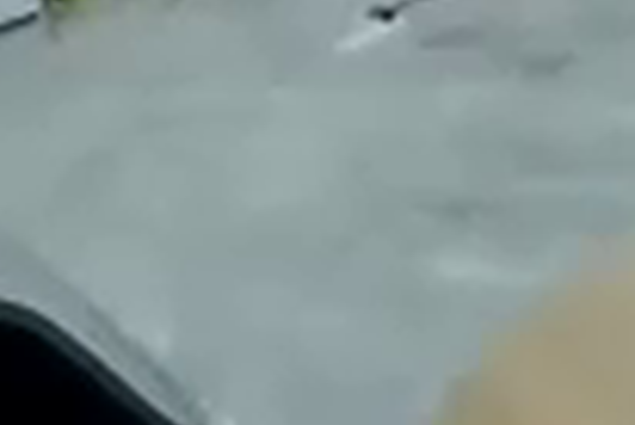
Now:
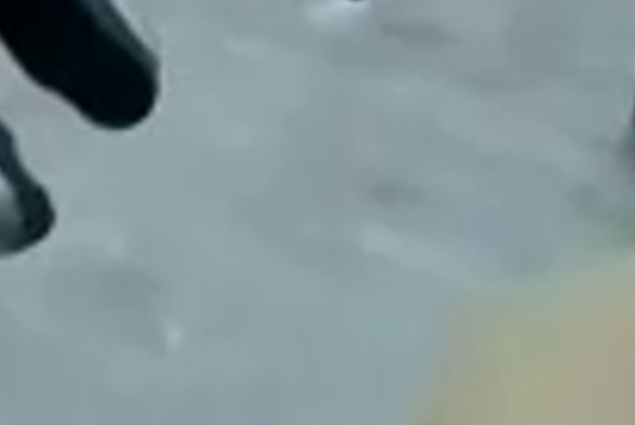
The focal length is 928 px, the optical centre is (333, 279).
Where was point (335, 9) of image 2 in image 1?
[370, 35]
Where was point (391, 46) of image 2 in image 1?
[436, 57]
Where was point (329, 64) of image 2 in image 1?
[373, 93]
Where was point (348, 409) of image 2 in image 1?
out of view
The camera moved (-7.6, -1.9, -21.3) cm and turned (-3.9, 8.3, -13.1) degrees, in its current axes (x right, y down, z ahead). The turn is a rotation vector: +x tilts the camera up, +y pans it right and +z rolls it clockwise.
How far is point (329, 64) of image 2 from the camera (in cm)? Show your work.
Same point in image 1: (373, 93)
Lens distortion: small
With the camera's turn undone = (373, 93) rotated by (3.9, -8.3, 13.1) degrees = (288, 25)
Shift in x = 288 − 329 = -41 px
Pixels from centre = 288 − 333 = -45 px
Depth = (focal length × move right − pixels from centre × move ahead) ÷ shift = (928 × (-7.6) − (-45) × (-21.3)) ÷ (-41) = (-7052.8 − 958.5) ÷ (-41) = -8011.3 ÷ (-41) = 195.4 cm
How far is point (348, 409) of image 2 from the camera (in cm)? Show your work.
Same point in image 1: out of view, so can't triangulate
Estimated depth ≈ 112.1 cm
